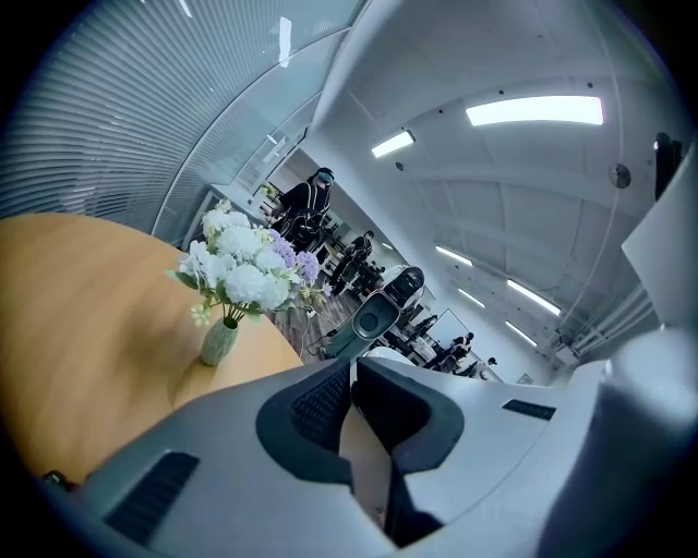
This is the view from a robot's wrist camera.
the small pale green vase at pixel (219, 341) ↔ the point at (217, 376) distance	0.1 m
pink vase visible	no
depth difference (the point at (456, 331) farther than the point at (414, 158))	0.6 m
